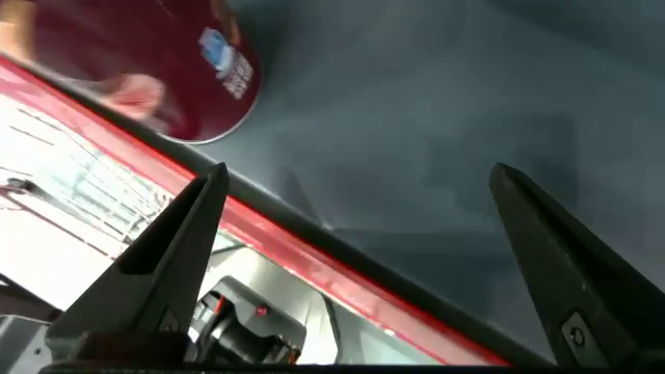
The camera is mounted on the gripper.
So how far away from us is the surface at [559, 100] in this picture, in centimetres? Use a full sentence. The surface at [559, 100] lies at roughly 15.6 centimetres from the camera.
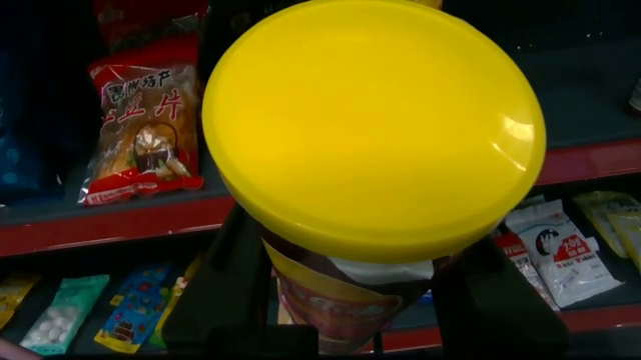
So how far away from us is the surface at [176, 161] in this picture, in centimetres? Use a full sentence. The surface at [176, 161] lies at roughly 44.8 centimetres from the camera.
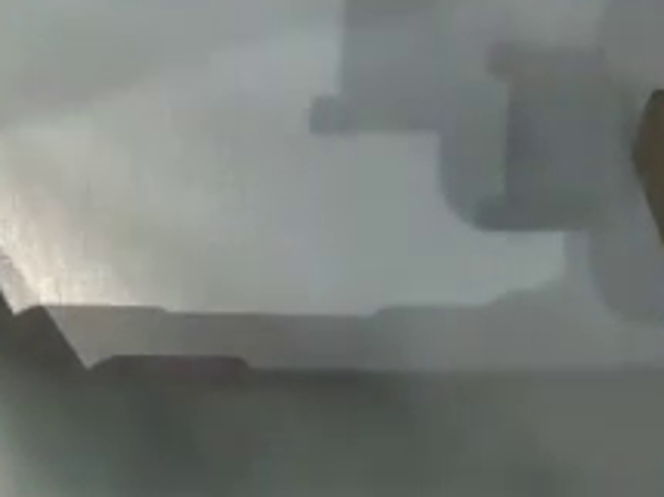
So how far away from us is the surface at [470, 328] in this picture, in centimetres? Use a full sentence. The surface at [470, 328] lies at roughly 14.5 centimetres from the camera.
